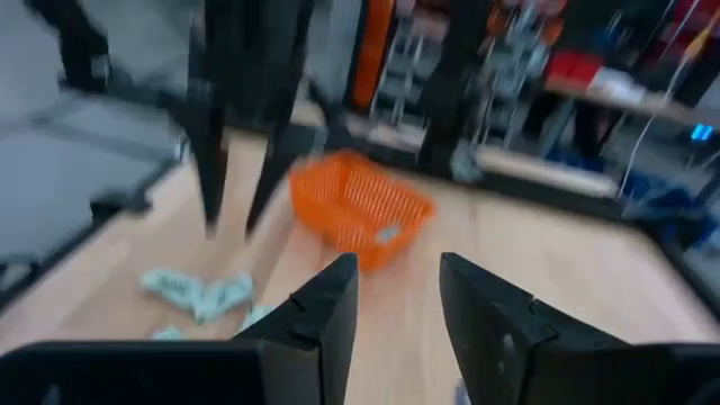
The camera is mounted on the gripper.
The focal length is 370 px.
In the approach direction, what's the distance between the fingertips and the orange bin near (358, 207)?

About 36.3 cm.

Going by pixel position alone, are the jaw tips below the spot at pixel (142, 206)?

Yes.

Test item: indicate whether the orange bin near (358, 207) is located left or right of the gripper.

Left, judging by the image.

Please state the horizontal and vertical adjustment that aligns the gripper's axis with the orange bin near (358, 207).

The gripper should go 1.6 cm to the left and 12.0 cm down.

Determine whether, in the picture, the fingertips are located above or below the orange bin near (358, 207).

The fingertips appear below the orange bin near (358, 207) in the picture.

